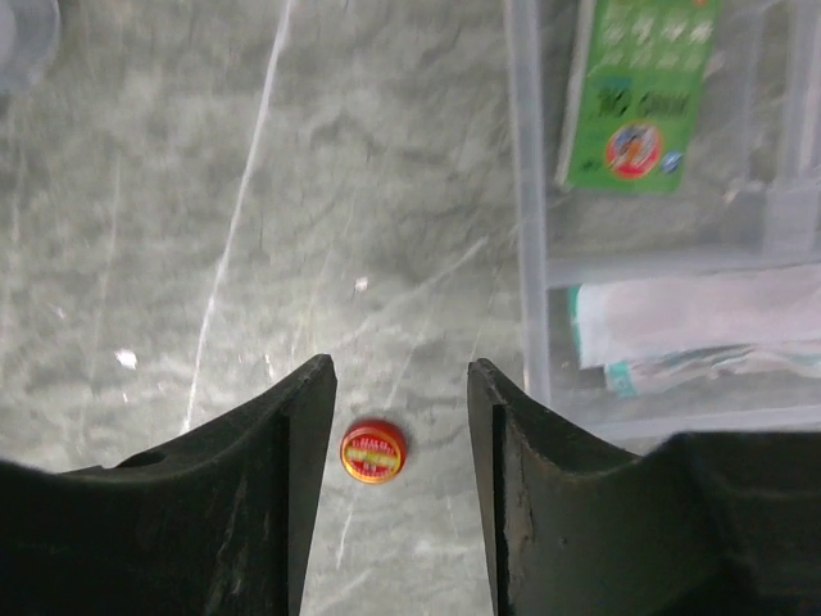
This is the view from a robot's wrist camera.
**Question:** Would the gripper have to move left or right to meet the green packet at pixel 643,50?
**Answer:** right

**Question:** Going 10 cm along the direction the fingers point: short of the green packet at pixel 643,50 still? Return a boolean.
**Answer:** false

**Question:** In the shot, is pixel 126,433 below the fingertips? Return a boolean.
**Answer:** true

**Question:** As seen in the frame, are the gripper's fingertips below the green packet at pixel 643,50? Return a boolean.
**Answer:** true

